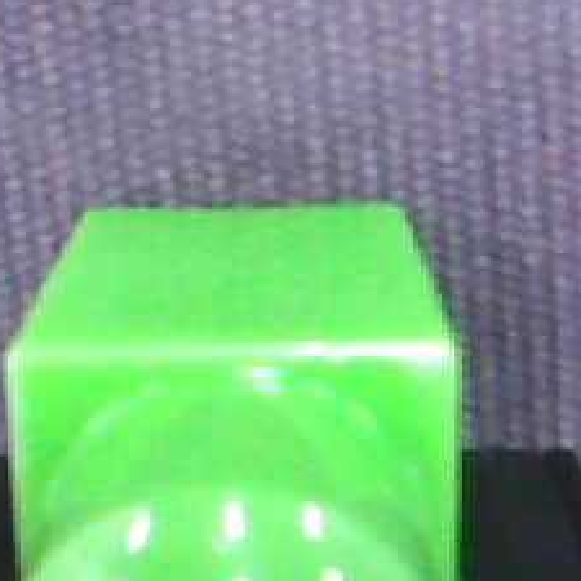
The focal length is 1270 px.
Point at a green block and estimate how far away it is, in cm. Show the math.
Location: (233, 380)
Opposite edges: (15, 524), (454, 528)
Size in pixels = √((454 - 15)² + (528 - 524)²) = 439 px
Real size ≈ 3.0 cm
Depth = focal length × real size / size in pixels = 1270 × 3.0 / 439 = 8.7 cm
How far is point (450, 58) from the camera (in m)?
0.125
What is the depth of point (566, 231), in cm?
12.7
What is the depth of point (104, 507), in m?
0.076
